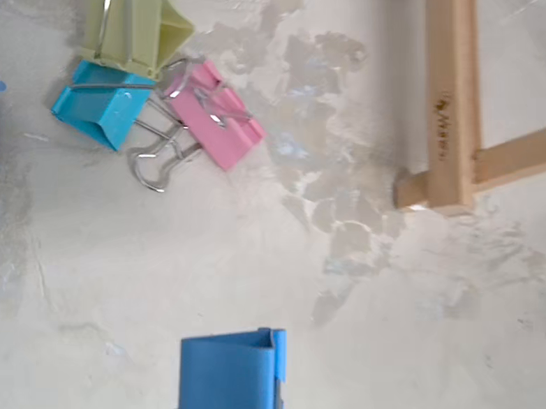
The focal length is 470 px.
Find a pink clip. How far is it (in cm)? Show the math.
Pixel: (203, 99)
Edge pixels: (183, 75), (245, 153)
Apparent size = √((245 - 183)² + (153 - 75)²) = 100 px
Physical size ≈ 4.9 cm
Depth = focal length × physical size / apparent size = 470 × 4.9 / 100 = 23.0 cm
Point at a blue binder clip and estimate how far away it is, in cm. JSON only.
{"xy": [222, 370], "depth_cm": 10.6}
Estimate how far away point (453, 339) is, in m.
0.297
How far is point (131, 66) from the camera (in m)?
0.202
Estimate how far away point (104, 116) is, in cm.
20.7
